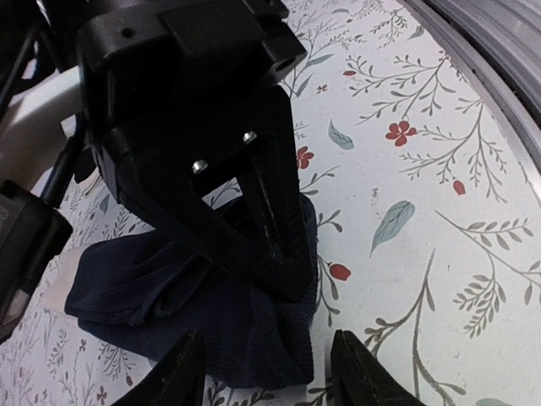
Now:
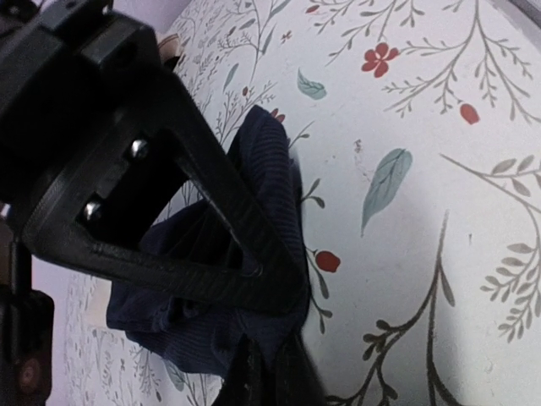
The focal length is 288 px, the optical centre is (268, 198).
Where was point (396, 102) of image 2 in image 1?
[409, 168]
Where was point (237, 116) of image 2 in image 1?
hidden
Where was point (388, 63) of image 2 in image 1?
[407, 137]
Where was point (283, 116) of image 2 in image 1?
[312, 154]
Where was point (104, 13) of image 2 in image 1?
moved
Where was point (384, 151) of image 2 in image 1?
[394, 200]
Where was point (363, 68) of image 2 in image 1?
[387, 136]
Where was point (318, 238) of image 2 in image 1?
[334, 253]
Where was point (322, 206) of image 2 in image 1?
[340, 231]
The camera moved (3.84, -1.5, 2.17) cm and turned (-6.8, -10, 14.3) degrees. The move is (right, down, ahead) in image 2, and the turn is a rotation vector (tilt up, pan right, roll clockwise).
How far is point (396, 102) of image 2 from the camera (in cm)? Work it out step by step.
In image 1: (409, 168)
Lens distortion: too large to triangulate
Depth by eye ~ 9.6 cm
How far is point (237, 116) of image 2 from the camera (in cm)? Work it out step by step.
In image 1: hidden, so can't triangulate
Depth by eye ~ 17.3 cm
